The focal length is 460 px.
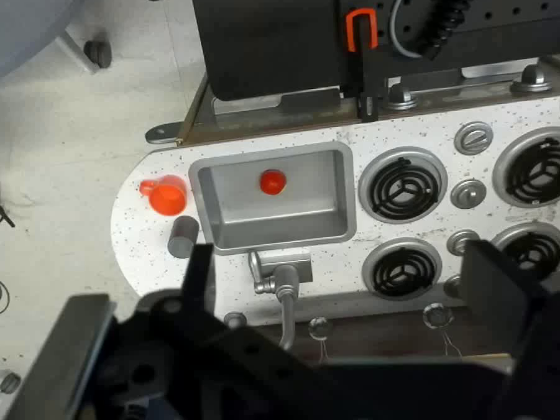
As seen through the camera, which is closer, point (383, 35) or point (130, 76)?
point (383, 35)

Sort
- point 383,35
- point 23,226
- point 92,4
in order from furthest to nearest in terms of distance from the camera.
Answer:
point 23,226, point 92,4, point 383,35

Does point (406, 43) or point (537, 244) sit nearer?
point (406, 43)

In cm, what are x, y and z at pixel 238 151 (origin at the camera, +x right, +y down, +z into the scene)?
(-6.4, -8.8, 68.9)

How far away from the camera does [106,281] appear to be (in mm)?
1544

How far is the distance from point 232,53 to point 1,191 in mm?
1202

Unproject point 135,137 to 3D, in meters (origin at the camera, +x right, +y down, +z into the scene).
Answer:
(-0.406, -0.203, 1.262)

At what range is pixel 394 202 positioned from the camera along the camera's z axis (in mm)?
692

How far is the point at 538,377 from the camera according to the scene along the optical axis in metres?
0.080

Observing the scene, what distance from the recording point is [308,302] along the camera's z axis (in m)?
0.829

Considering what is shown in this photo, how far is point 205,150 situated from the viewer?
2.246 feet

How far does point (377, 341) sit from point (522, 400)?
75.8cm

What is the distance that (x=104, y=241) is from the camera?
4.779ft

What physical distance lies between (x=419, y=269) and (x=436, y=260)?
31 millimetres

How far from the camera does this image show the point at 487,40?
1.478 feet

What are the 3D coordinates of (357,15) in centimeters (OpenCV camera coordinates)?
(7.1, -17.9, 42.3)

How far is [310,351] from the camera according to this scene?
79.6 cm

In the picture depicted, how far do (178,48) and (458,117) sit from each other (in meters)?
0.760

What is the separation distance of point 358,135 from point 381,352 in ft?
1.224

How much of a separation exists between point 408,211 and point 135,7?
2.700ft

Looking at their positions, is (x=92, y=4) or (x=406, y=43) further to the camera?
(x=92, y=4)

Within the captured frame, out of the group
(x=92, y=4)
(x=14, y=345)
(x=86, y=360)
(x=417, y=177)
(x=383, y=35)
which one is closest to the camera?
(x=86, y=360)

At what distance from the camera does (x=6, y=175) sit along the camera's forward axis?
132.7 cm
